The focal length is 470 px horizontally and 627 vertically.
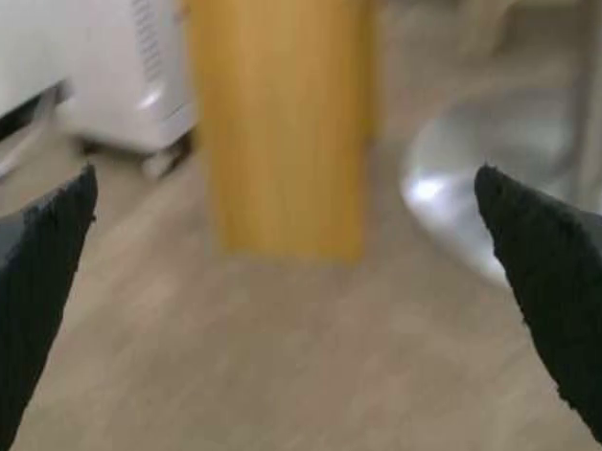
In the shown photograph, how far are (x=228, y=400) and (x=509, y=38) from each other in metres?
1.052

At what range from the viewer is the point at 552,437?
1.620ft

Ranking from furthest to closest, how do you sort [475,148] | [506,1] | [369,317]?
[506,1] → [475,148] → [369,317]

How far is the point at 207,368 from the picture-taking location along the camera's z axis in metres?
0.594

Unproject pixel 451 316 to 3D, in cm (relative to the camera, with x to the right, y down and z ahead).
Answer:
(18.6, 8.5, 61.1)

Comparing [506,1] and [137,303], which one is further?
[506,1]

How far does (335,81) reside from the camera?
0.573 meters

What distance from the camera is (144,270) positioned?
0.727 meters

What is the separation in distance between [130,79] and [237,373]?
0.488 m

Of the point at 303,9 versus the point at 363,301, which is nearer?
the point at 303,9

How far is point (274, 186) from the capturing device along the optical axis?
0.658 metres

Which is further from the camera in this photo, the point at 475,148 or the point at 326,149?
the point at 475,148

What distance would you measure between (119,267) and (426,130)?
603mm

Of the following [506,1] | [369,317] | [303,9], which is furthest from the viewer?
[506,1]

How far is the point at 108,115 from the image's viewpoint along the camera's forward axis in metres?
0.904

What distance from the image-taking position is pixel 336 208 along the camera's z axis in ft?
2.138

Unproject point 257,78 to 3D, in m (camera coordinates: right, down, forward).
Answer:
(-0.058, -0.144, 0.593)

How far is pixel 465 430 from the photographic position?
0.504m

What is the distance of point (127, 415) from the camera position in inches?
21.96

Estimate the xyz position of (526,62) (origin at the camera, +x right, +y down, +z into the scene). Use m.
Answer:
(0.521, -0.287, 1.118)

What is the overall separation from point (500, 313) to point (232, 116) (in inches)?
15.43

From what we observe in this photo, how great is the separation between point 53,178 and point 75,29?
0.865 feet

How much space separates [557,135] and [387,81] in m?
0.393
